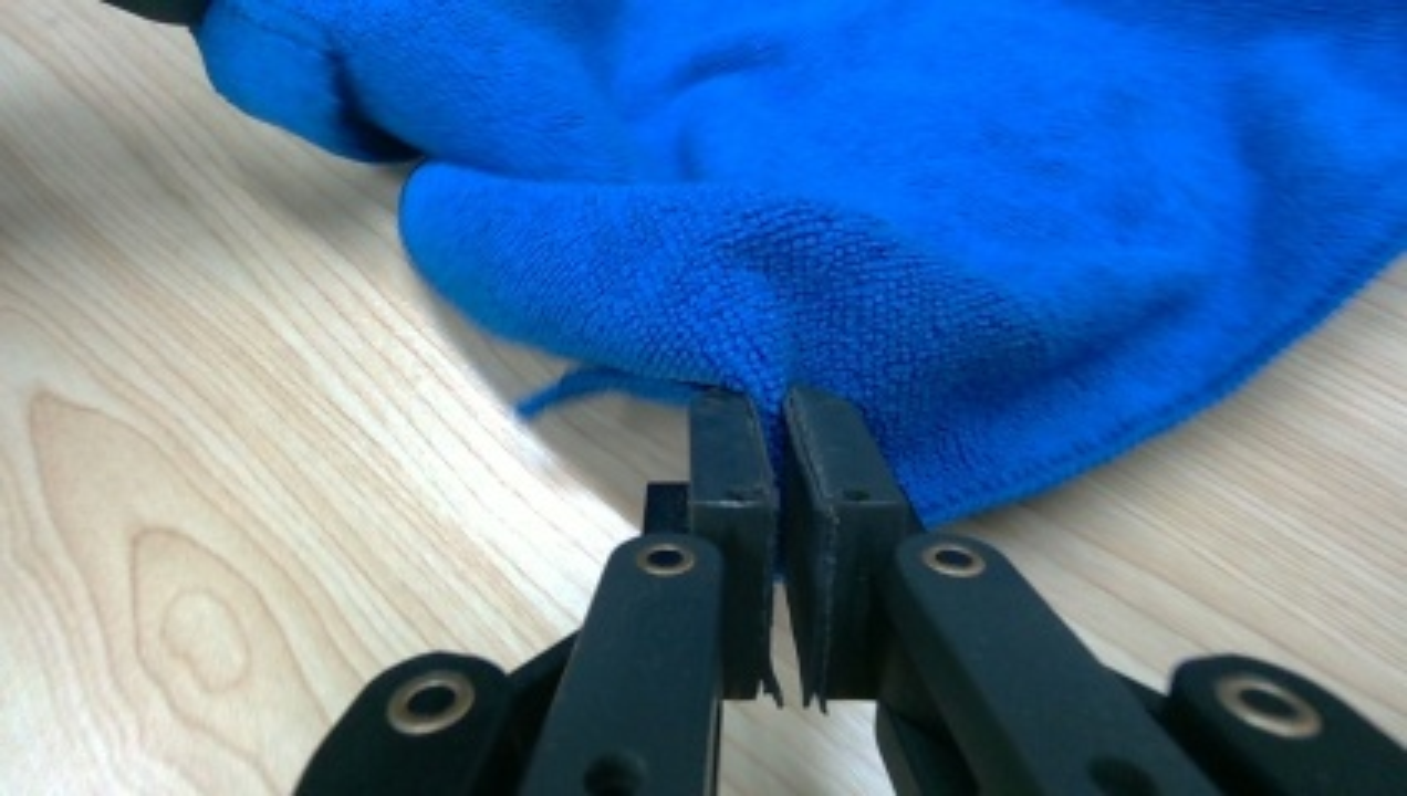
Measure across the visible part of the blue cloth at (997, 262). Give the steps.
Actual size ~ 20.2 cm
Edges: (413, 262), (1388, 262)
Apparent size = 1388 - 413 = 975 px
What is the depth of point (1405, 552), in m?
0.13
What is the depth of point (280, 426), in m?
0.16
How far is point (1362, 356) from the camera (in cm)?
14.8
